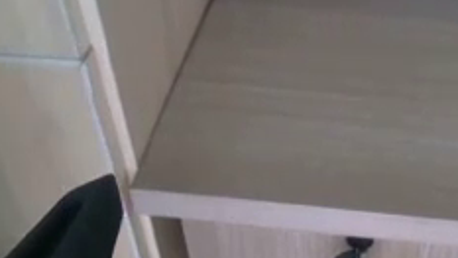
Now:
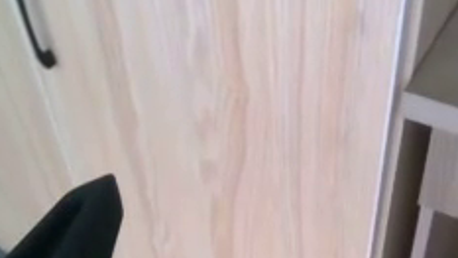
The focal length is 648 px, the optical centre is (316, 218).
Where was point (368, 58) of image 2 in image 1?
[78, 161]
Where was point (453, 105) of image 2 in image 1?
[191, 193]
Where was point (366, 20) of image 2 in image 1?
[58, 123]
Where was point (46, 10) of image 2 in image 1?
out of view
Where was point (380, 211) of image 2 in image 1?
out of view
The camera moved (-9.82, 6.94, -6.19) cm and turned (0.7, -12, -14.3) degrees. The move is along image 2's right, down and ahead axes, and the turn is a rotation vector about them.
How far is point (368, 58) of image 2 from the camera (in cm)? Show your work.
Match in image 1: (78, 161)
Lens distortion: small
Without the rotation = (78, 161) rotated by (-0.7, 12, 14.3) degrees = (241, 134)
Shift in x = 241 - 368 = -127 px
Pixels from centre = 241 - 316 = -75 px
Depth = (focal length * move right - pixels from centre * move ahead) / shift = (648 * (-9.82) - (-75) * (-6.19)) / (-127) = (-6363.36 - 464.25) / (-127) = -6827.61 / (-127) = 53.8 cm
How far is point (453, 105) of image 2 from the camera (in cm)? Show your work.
Match in image 1: (191, 193)
Lens distortion: small
Without the rotation = (191, 193) rotated by (-0.7, 12, 14.3) degrees = (336, 188)
Shift in x = 336 - 453 = -117 px
Pixels from centre = 336 - 316 = 20 px
Depth = (focal length * move right - pixels from centre * move ahead) / shift = (648 * (-9.82) - 20 * (-6.19)) / (-117) = (-6363.36 - (-123.8)) / (-117) = -6239.56 / (-117) = 53.3 cm
